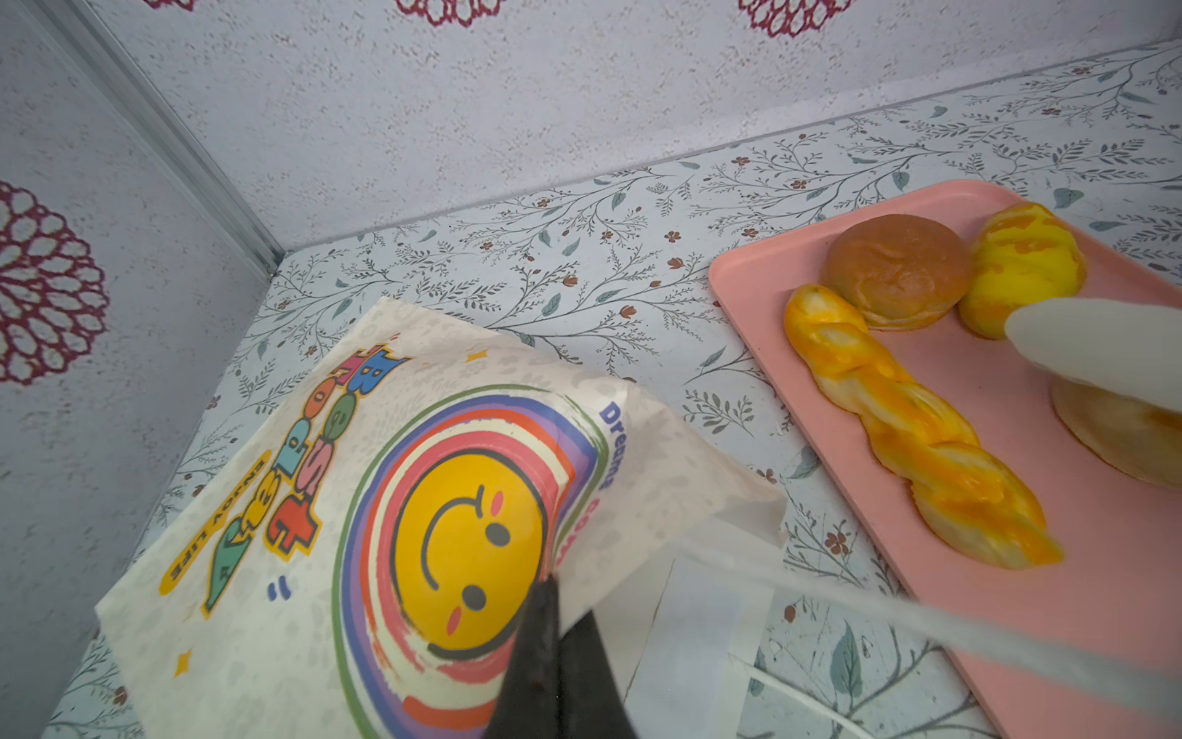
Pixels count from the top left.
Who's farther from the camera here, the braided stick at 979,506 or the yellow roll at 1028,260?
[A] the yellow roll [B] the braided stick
A
